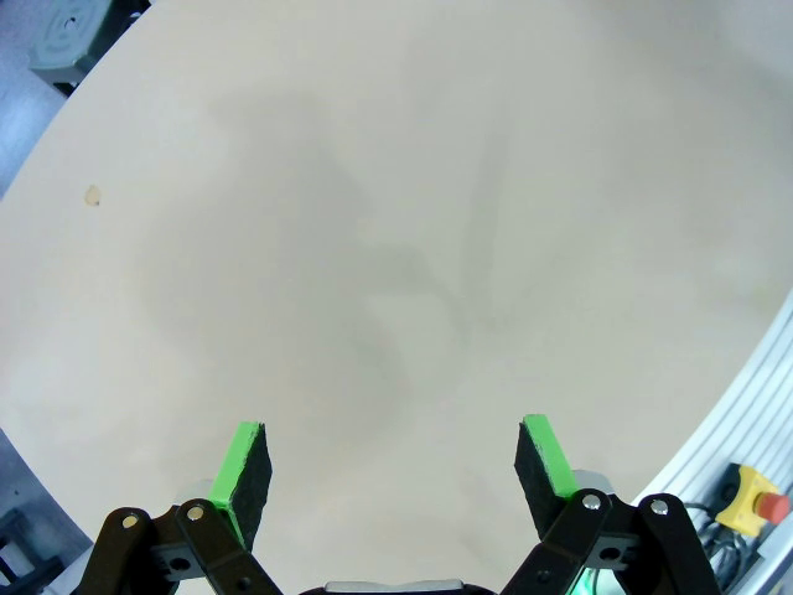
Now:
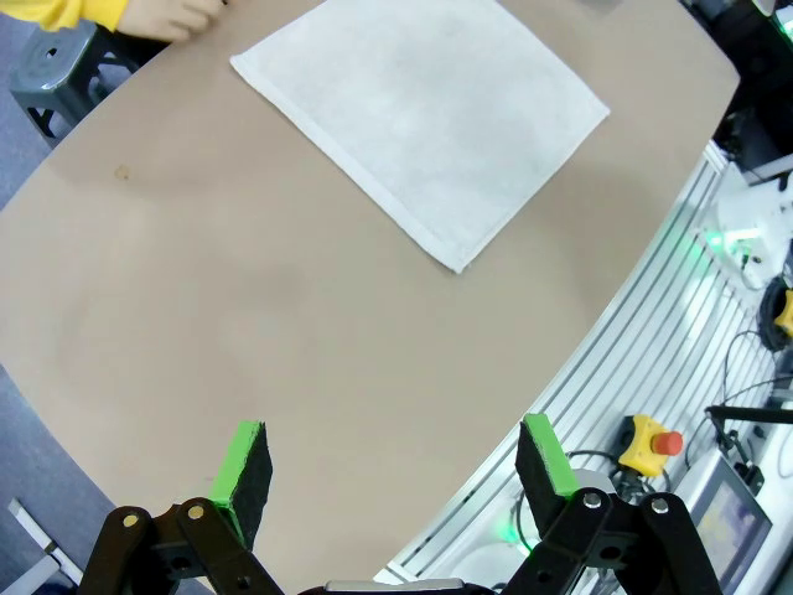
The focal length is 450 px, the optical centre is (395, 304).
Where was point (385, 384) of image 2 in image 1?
[448, 483]
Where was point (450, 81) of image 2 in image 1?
[547, 33]
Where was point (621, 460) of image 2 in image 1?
[718, 517]
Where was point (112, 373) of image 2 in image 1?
[108, 451]
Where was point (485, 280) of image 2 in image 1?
[595, 341]
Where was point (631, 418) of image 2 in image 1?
[737, 467]
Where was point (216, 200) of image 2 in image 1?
[209, 231]
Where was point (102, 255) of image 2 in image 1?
[79, 308]
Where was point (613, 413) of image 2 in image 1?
[720, 458]
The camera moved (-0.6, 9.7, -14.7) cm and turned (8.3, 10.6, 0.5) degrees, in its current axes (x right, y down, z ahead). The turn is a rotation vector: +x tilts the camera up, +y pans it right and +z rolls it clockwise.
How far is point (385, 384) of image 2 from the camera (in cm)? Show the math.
Same point in image 1: (448, 483)
Lens distortion: too large to triangulate
Depth by eye ~ 43.9 cm
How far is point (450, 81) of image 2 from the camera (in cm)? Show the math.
Same point in image 1: (547, 33)
Lens distortion: too large to triangulate
Depth by eye ~ 48.5 cm
